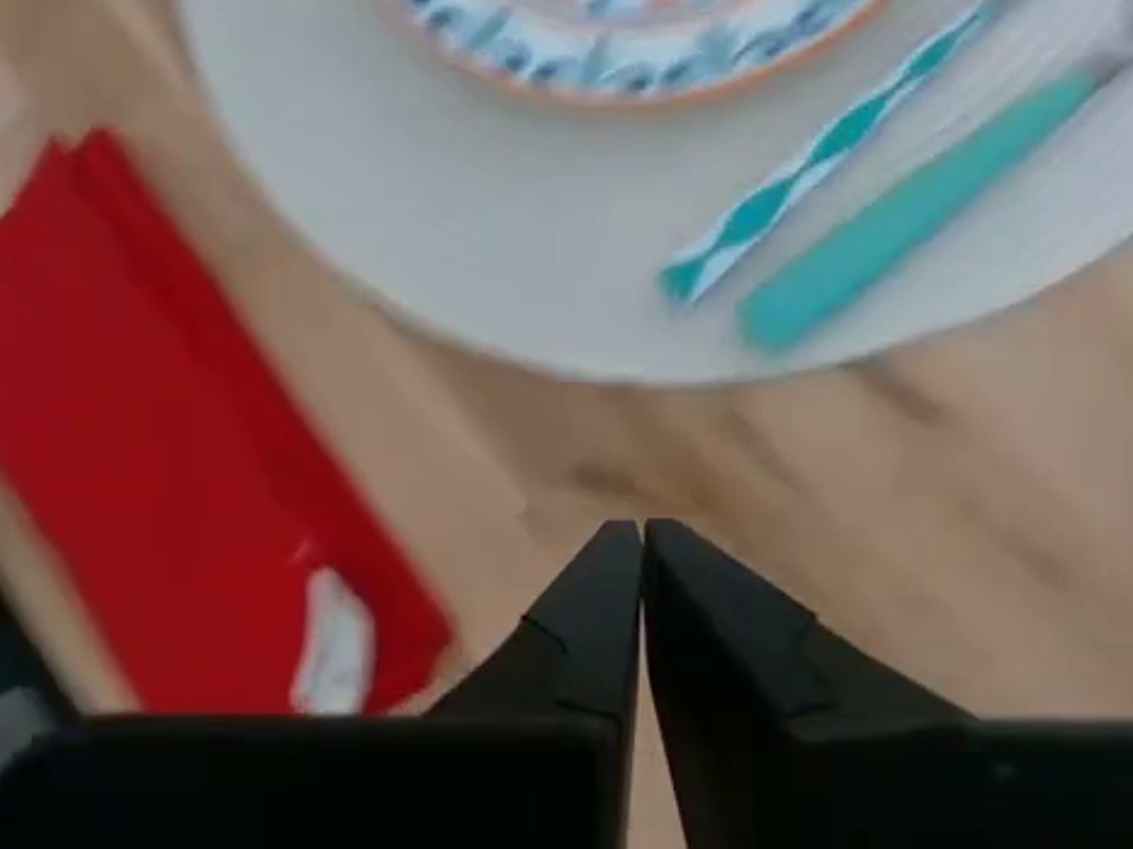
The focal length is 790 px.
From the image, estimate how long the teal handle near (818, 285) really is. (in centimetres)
12.1 centimeters
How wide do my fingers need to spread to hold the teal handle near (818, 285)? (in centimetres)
1.6 centimeters
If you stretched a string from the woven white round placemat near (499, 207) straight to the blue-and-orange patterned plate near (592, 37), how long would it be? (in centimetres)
5.8 centimeters
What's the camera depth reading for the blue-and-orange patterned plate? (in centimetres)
23.7 centimeters
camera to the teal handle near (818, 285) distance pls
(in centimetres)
22.4 centimeters
